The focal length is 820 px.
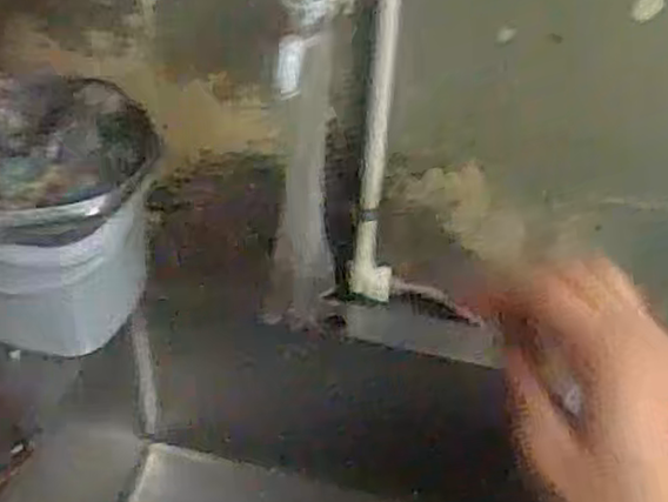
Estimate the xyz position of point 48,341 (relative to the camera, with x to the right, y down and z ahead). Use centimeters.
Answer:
(-30.5, 9.6, 84.9)

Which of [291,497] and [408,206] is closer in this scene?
[408,206]

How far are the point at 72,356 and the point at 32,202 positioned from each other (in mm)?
222

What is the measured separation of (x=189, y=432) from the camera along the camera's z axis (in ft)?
3.396

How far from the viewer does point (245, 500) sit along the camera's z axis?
102.9 centimetres

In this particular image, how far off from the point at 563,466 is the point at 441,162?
24.06 inches

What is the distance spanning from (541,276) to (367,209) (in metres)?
0.569

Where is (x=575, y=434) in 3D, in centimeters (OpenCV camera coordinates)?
(8.7, 6.7, 30.4)

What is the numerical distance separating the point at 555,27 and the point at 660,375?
25.20 inches

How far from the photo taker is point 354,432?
3.239ft

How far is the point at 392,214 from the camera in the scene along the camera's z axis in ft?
3.004

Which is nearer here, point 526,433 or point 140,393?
point 526,433

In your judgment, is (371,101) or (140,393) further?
(140,393)

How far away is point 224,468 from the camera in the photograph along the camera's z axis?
1.034m

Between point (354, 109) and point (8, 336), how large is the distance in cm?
43.4

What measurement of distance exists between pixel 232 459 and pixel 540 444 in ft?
2.555

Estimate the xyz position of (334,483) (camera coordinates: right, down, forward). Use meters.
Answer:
(0.000, 0.288, 1.004)

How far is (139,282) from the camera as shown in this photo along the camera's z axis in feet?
2.985

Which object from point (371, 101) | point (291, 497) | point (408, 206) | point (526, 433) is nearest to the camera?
point (526, 433)

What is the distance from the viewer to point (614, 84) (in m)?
0.858

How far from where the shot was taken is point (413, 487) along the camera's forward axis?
3.178 feet

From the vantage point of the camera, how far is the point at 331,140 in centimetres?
87.6

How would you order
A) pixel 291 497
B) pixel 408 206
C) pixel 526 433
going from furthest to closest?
1. pixel 291 497
2. pixel 408 206
3. pixel 526 433
